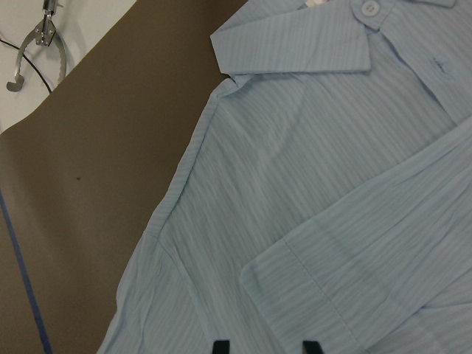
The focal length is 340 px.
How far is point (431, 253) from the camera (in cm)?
21.5
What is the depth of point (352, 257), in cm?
23.5
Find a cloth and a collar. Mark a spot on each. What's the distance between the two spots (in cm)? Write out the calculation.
Cloth: pixel (335, 97), depth: about 25.5 cm
Collar: pixel (271, 36), depth: about 28.1 cm
Difference across the image: about 7.2 cm
Depth difference = 28.1 - 25.5 = 2.6 cm
Straight-line distance = sqrt(difference across the image^2 + depth difference^2) = sqrt(7.2^2 + 2.6^2) = 7.7 cm
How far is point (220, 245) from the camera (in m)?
0.280
